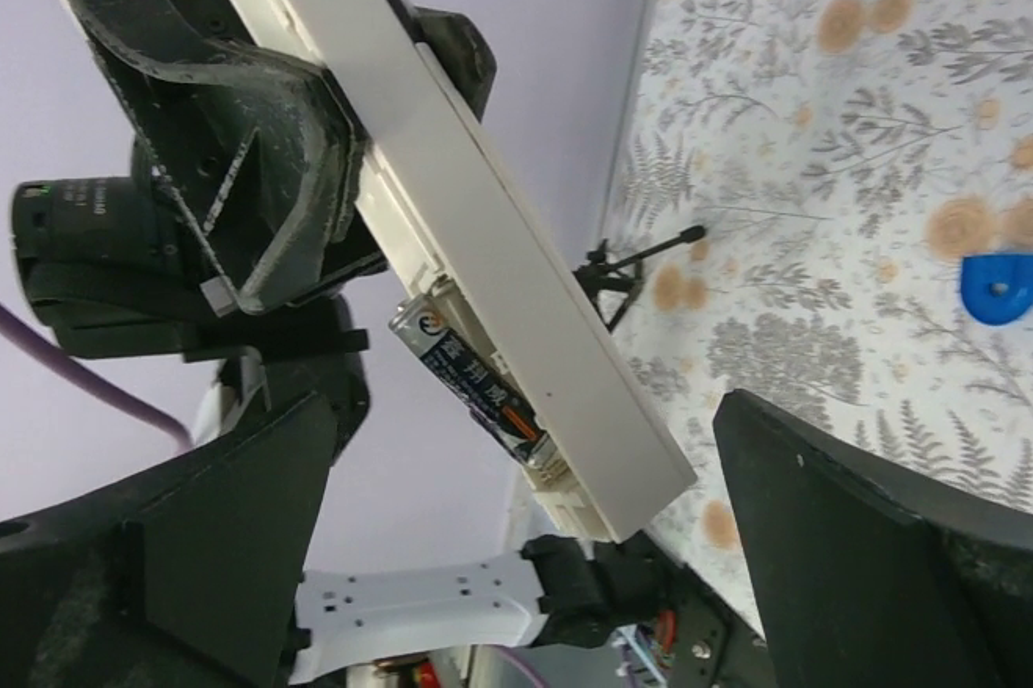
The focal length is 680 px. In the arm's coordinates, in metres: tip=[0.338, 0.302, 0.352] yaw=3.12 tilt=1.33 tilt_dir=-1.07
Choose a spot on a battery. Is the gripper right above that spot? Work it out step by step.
Battery: at (500, 409)
Spot straight below the gripper: right of the picture
Gap right in the picture ~ 0.011 m (measured in the arm's xy plane; from this camera angle, the point appears left of the landing spot)
Gap up in the picture ~ -0.002 m
Picture right, in the arm's axes = (cos(yaw), sin(yaw)) = (cos(3.12), sin(3.12)) = (-1.000, 0.022)
Picture up, in the arm's axes = (-sin(yaw), cos(yaw)) = (-0.022, -1.000)
Move = gap right * picture right + gap up * picture up = 0.011 * (-1.000, 0.022) + (-0.002) * (-0.022, -1.000) = (-0.011, 0.002) m
Goal = tip + move = (0.338, 0.302) + (-0.011, 0.002) = (0.327, 0.304) m
Distance to move = sqrt((-0.011)**2 + 0.002**2) = 0.011 m
Lined up (within 0.02 m)? 0.011 < 0.02, so yes
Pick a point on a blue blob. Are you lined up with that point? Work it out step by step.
Blue blob: at (1004, 279)
Spot straight below the gripper: right of the picture
Gap right in the picture ~ -0.077 m
Gap up in the picture ~ 0.066 m
Picture right, in the arm's axes = (cos(yaw), sin(yaw)) = (cos(3.12), sin(3.12)) = (-1.000, 0.022)
Picture up, in the arm's axes = (-sin(yaw), cos(yaw)) = (-0.022, -1.000)
Move = gap right * picture right + gap up * picture up = -0.077 * (-1.000, 0.022) + 0.066 * (-0.022, -1.000) = (0.076, -0.068) m
Goal = tip + move = (0.338, 0.302) + (0.076, -0.068) = (0.414, 0.234) m
Distance to move = sqrt(0.076**2 + (-0.068)**2) = 0.102 m
Lined up (within 0.02 m)? 0.102 >= 0.02, so no
